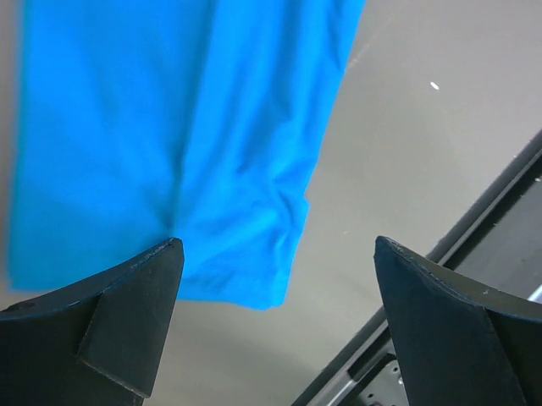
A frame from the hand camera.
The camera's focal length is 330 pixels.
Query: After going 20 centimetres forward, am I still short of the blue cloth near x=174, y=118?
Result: no
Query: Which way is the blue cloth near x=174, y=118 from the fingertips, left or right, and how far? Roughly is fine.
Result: left: 7 centimetres
